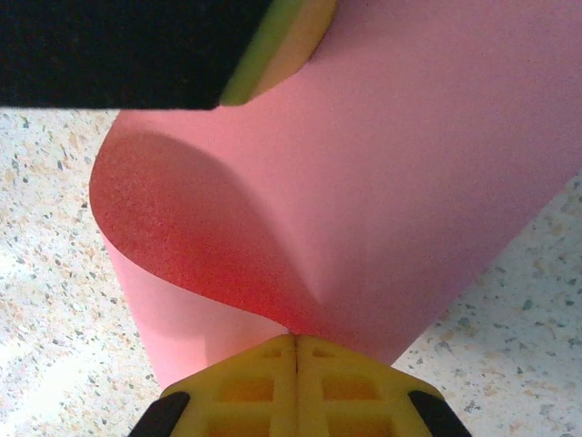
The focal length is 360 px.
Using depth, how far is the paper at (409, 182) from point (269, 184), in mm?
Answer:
About 34 mm.
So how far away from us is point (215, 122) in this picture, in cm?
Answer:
About 8.4 cm.
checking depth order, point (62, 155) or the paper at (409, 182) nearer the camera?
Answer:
The paper at (409, 182).
